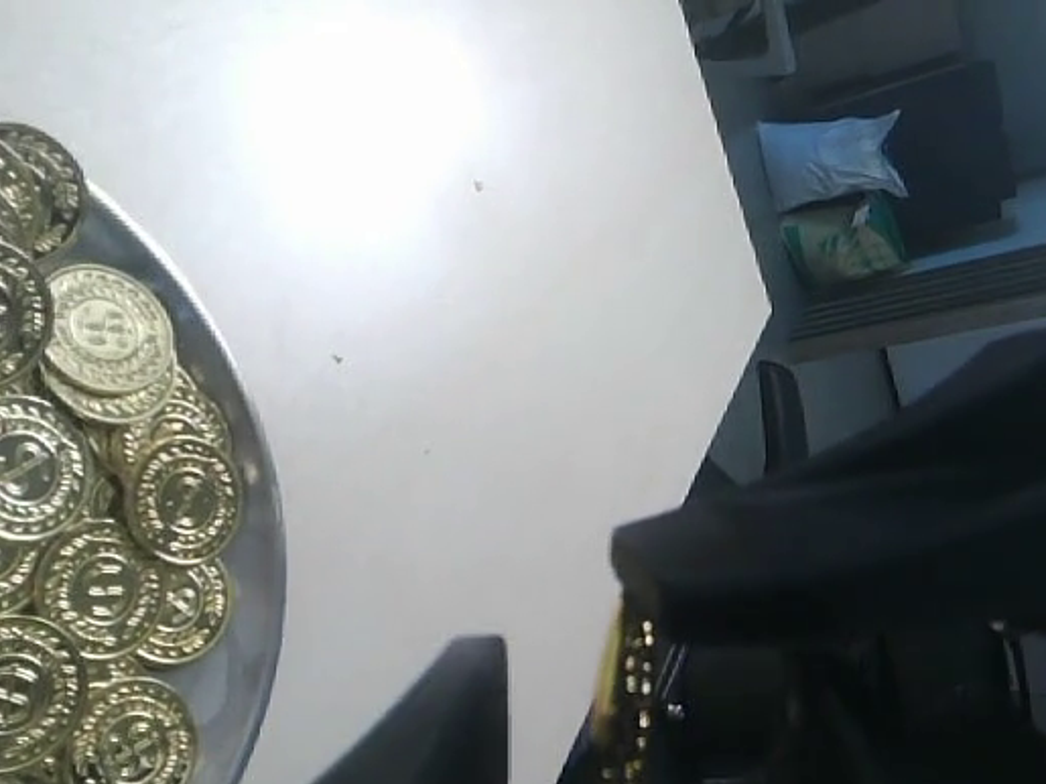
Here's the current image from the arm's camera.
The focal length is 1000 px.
* **the gold coin seen at x=183, y=496 breadth:** 3.1 cm
